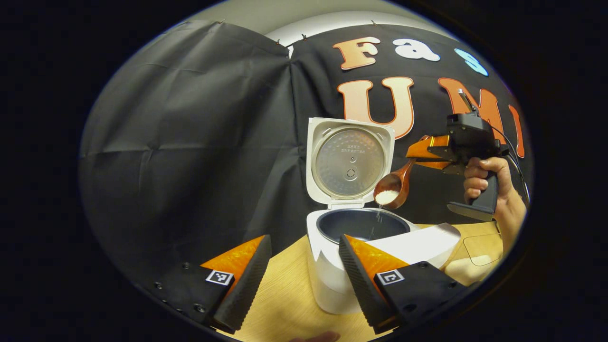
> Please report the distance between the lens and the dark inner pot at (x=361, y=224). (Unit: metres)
0.385 m
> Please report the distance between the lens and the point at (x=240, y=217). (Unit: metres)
0.565 m
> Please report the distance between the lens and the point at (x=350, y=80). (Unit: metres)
0.563 m
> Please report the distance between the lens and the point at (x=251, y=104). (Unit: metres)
0.601 m
